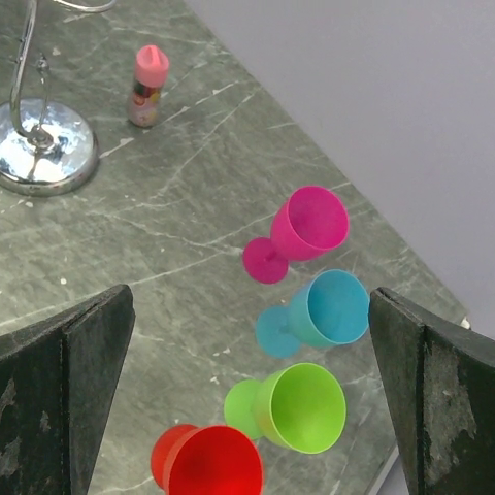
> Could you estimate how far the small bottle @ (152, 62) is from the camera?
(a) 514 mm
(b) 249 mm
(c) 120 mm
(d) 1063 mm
(a)
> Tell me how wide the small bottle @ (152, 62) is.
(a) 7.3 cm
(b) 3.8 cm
(b)
